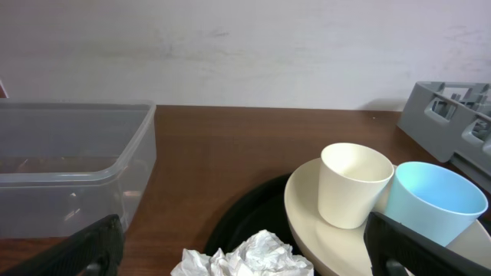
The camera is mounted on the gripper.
Left/right offset of the tissue near column 249, row 257 with respect to the end effector?
Right by 0.004 metres.
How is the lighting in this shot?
Bright and fairly even
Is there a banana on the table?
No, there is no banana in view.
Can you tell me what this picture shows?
A dark brown tabletop against a pale wall holds a clear plastic bin, a crumpled white tissue, cream and light blue cups with a cream plate, and a grey rack-like object, with dark gripper fingers at the bottom edge.
Tell me how much farther the gripper must advance to line up with the tissue near column 249, row 257.
Around 0.074 metres.
